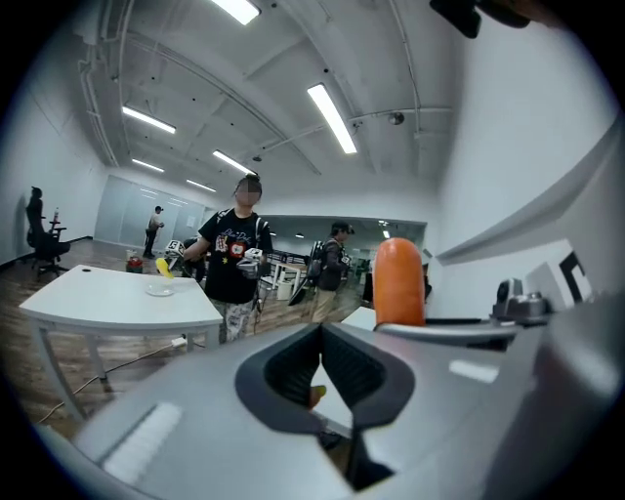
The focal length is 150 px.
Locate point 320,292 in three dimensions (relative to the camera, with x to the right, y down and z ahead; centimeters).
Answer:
(7.6, 54.5, 182.1)

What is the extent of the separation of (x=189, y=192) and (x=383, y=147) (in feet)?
18.806

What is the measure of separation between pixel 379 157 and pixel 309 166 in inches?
65.52

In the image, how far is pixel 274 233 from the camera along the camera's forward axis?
5812mm

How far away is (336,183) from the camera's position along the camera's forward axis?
3.348 m

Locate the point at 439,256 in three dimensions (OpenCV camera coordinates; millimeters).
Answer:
(1990, 109, 1937)

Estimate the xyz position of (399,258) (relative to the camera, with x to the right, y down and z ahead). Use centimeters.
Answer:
(7.3, 0.8, 11.6)

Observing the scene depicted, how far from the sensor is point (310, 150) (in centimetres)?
284.5

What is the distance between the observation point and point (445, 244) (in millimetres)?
1681

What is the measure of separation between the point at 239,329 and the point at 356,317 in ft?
2.724

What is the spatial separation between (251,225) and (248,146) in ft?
10.815

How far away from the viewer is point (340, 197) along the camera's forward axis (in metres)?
3.230

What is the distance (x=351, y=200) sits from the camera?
3102 millimetres

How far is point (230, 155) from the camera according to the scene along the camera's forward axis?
131.78 inches

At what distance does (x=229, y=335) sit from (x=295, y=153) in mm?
3545

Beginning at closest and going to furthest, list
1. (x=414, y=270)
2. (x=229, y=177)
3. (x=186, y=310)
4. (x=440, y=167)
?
(x=414, y=270)
(x=186, y=310)
(x=440, y=167)
(x=229, y=177)

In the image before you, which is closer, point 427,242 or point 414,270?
point 414,270

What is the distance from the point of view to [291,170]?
3.767 metres

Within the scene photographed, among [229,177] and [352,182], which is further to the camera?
[229,177]

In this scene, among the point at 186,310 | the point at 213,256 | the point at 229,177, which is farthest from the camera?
the point at 229,177

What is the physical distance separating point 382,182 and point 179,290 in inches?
139.05

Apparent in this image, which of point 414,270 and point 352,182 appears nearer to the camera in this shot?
point 414,270

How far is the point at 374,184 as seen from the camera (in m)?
2.920
